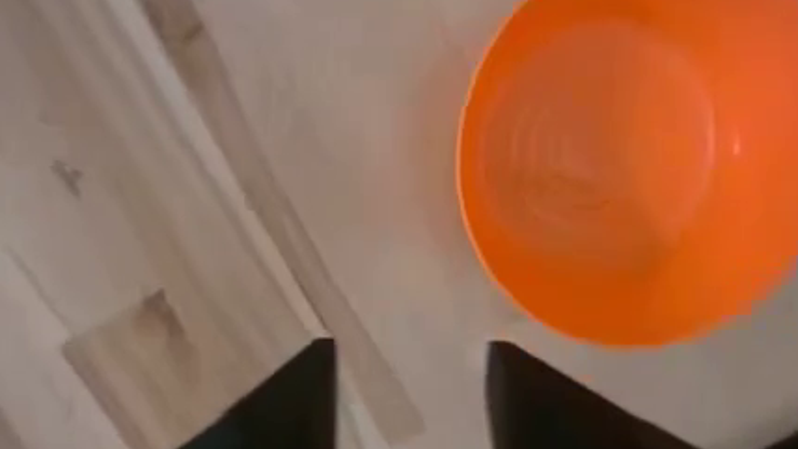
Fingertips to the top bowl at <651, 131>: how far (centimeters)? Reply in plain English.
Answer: The fingertips are 17.2 cm from the top bowl at <651, 131>.
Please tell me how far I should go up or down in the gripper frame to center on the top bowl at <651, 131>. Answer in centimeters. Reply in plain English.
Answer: The TCP, moving up or down in the gripper frame to center on the top bowl at <651, 131>, needs to go 2.6 cm up.
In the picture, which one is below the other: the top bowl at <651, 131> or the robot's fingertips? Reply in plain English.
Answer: The robot's fingertips appear below the top bowl at <651, 131> in the picture.
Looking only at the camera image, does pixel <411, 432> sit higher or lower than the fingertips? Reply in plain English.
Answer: Pixel <411, 432> is lower in the camera image.
